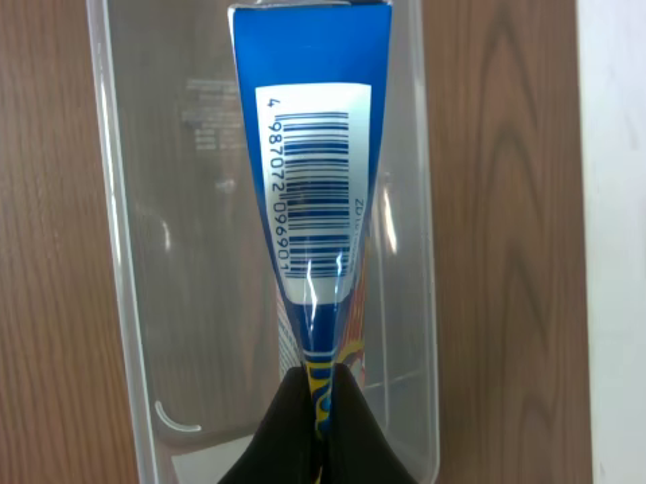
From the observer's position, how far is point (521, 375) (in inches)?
15.43

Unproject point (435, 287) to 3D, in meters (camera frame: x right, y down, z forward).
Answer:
(0.087, 0.035, 0.339)

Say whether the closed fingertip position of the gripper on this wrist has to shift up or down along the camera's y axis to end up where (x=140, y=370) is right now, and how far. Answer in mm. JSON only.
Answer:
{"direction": "down", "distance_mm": 37}

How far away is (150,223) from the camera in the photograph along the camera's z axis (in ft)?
0.783

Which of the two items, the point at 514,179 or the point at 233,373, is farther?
the point at 514,179

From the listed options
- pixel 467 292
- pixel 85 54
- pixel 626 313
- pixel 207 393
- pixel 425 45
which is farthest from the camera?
pixel 626 313

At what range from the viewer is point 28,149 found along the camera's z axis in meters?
0.210

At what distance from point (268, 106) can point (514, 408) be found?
1.307 feet

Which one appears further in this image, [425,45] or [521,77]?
[521,77]

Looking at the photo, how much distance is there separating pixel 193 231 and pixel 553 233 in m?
0.325

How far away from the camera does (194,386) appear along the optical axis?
0.254m

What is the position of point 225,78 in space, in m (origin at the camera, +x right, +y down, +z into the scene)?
(-0.057, -0.096, 0.254)

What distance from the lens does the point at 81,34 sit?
0.219 m

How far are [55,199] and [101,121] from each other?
4.6 centimetres

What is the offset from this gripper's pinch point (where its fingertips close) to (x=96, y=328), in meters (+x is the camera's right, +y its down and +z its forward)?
(-0.119, 0.011, 0.133)

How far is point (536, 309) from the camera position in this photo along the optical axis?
1.302 ft

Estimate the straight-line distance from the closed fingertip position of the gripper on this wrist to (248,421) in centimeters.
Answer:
19.7

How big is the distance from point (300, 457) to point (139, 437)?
0.715 ft

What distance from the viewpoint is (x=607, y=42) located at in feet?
1.243

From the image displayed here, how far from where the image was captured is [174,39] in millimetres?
240

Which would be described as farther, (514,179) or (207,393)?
(514,179)

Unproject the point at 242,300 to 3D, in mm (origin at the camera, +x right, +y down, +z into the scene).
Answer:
(-49, 36, 266)

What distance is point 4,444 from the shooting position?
21.1 cm

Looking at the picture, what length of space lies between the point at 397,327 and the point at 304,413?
25.8cm

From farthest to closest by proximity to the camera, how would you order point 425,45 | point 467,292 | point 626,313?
1. point 626,313
2. point 467,292
3. point 425,45

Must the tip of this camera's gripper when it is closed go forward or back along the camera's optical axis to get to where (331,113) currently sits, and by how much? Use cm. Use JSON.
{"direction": "back", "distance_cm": 1.7}

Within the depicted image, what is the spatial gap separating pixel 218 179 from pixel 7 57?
0.116m
